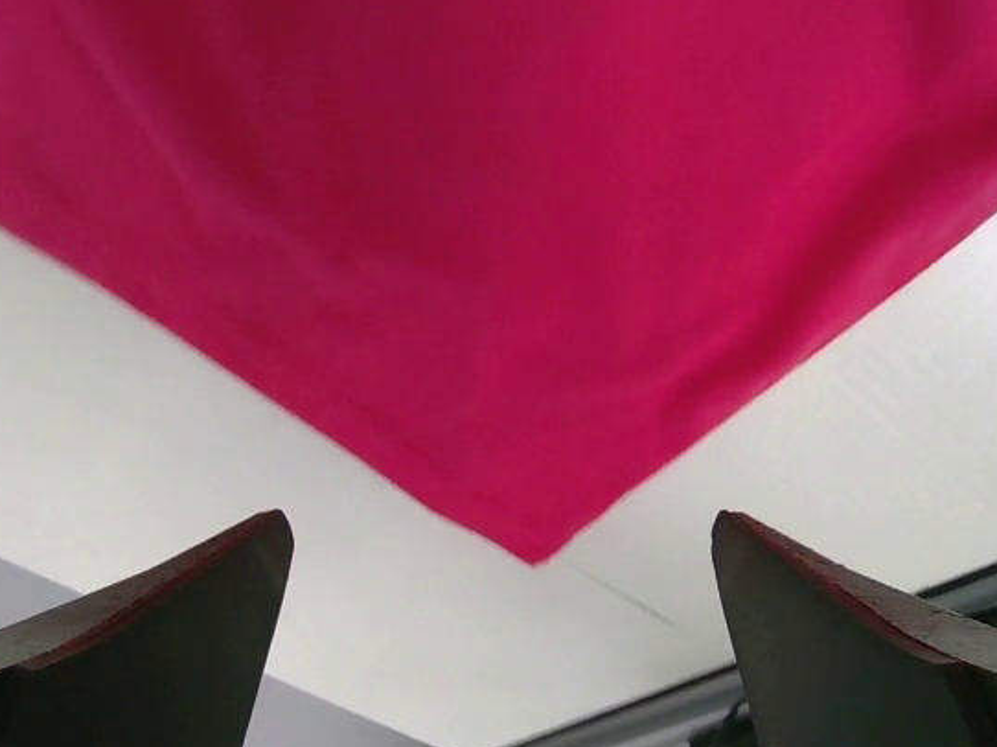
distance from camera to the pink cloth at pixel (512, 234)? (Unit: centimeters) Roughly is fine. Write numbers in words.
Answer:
twenty centimetres
